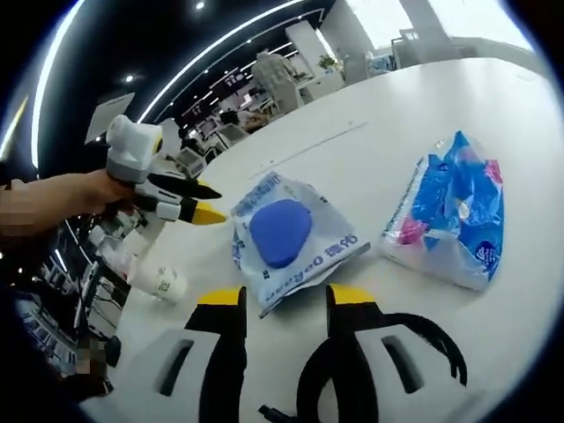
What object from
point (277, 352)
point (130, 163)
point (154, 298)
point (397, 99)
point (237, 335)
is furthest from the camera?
point (397, 99)

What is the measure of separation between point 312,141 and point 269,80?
2266mm

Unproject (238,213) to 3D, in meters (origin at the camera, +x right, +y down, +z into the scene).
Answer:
(-0.076, 0.009, 0.292)

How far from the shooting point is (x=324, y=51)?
3.65 meters

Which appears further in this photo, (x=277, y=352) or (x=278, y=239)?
(x=278, y=239)

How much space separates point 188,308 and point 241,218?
160mm

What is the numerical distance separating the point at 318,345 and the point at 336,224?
108 millimetres

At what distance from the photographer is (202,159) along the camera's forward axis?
8.625ft

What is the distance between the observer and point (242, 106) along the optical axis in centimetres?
277.6

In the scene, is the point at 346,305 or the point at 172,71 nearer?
the point at 346,305

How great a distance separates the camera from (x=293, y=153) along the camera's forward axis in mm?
392

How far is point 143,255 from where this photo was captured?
219 millimetres

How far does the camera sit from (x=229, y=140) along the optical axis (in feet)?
8.01

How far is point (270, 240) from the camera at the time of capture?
20.9 centimetres

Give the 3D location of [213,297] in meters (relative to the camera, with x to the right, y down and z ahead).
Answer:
(-0.039, 0.048, 0.087)

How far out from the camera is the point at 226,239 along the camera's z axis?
11.12 inches

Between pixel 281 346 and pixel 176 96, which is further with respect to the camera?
pixel 176 96

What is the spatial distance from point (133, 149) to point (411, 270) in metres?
0.29

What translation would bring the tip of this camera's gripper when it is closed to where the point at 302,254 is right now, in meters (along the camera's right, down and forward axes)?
(0.004, -0.012, 0.042)

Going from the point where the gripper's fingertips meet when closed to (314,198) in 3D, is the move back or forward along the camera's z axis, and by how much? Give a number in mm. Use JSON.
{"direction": "forward", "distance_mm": 84}

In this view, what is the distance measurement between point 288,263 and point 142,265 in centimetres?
20.1

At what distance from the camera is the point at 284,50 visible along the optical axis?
3998 millimetres

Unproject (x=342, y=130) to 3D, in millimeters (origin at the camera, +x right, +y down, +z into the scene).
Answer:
(118, -161, 353)

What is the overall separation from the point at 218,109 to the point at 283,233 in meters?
3.45

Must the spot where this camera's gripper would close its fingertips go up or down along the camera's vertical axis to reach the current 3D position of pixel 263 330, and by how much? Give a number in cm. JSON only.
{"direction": "down", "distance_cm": 5.3}

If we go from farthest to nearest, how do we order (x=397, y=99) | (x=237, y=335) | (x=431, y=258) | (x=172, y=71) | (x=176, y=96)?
(x=176, y=96)
(x=172, y=71)
(x=397, y=99)
(x=431, y=258)
(x=237, y=335)

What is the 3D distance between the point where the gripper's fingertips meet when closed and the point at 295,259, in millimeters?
45
